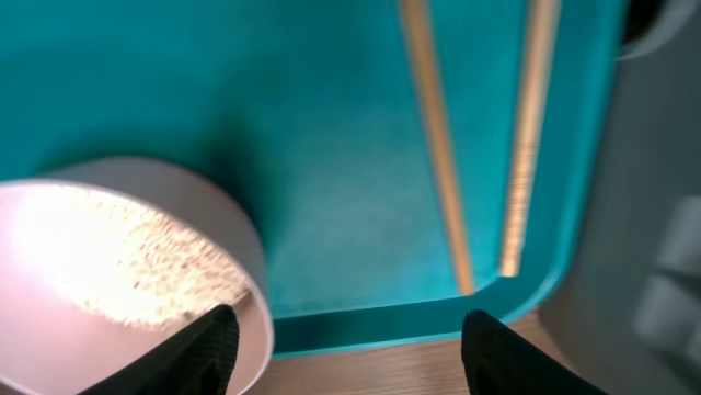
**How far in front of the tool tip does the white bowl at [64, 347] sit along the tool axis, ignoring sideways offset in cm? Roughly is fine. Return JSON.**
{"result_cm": 5}

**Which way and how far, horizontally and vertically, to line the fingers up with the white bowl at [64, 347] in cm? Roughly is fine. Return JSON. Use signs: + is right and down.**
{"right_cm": -14, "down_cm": 7}

